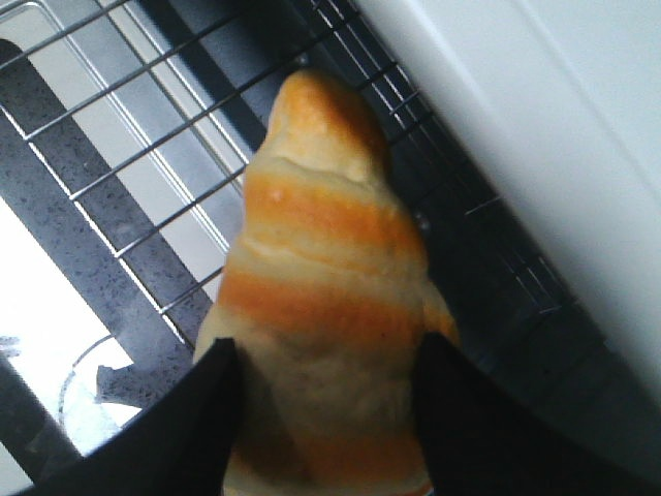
Measure the surface at (320, 412) to the surface at (164, 345), straight line. [mm]
about 136 millimeters
Give me the depth of the surface at (208, 472). [mm]
about 92 millimeters
Checking: how far is the surface at (270, 18) from my camera right now? [mm]
about 239 millimeters
The surface at (145, 476) is less than 27 millimeters from camera, true?
no
Checking: how far is the surface at (488, 89) from my camera right now? [mm]
about 62 millimeters
please estimate depth for the surface at (208, 78)
[mm]
about 218 millimeters
camera to the surface at (164, 345) distance pls
[mm]
about 223 millimeters
how far is it the surface at (270, 18) to the surface at (145, 476)
[mm]
about 218 millimeters
